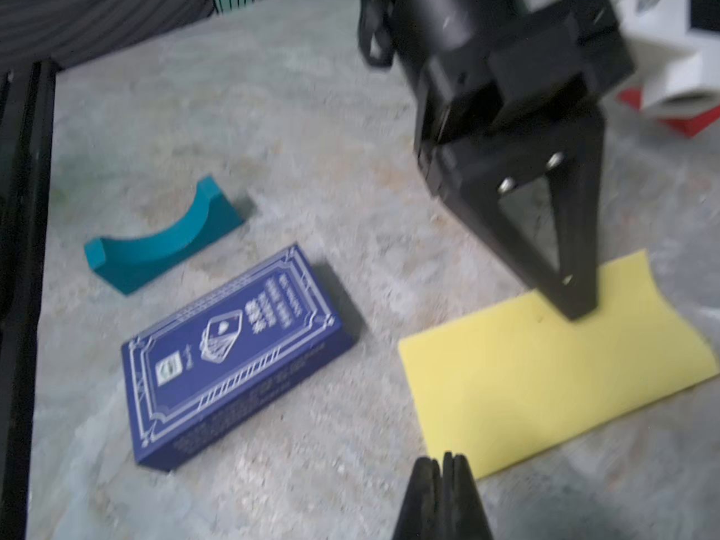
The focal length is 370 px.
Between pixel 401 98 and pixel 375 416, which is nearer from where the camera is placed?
pixel 375 416

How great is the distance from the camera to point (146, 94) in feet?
1.37

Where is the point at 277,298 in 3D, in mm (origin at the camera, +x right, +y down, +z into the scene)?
(-36, 13, 188)

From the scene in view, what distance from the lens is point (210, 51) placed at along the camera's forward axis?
45.2 centimetres

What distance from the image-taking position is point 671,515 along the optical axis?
0.11m

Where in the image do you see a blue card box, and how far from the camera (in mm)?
[232,356], 177 mm

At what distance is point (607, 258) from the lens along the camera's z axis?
0.17 meters

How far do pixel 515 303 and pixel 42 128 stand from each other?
467 millimetres

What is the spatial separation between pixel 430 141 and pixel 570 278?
8.0 cm

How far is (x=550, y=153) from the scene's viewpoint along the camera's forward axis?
13.0cm

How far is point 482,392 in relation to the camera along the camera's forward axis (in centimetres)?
14.8

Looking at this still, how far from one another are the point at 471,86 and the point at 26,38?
62.0cm

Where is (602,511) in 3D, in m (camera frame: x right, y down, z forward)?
(0.083, 0.077, 0.114)

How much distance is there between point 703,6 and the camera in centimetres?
12.5

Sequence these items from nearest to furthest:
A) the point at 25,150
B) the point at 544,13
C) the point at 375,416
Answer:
the point at 544,13 < the point at 375,416 < the point at 25,150

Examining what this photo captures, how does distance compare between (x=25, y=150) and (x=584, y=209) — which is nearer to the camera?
(x=584, y=209)

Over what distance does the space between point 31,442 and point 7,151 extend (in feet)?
0.91

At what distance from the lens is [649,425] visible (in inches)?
4.81

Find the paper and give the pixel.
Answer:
[556, 368]
